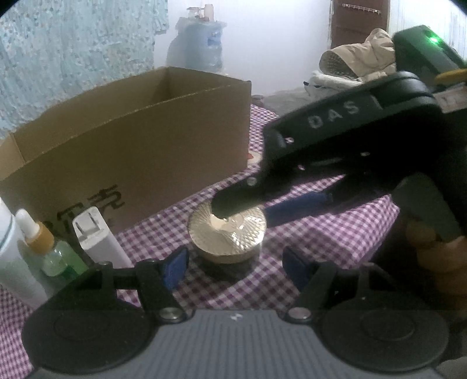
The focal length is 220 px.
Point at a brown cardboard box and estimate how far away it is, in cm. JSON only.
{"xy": [133, 145], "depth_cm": 15.4}
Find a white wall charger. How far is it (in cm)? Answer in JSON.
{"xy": [96, 238], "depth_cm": 13.2}
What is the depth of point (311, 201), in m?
0.155
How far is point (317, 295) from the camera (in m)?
0.070
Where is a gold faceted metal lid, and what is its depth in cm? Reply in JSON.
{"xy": [232, 240], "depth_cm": 13.7}
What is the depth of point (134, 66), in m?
1.111
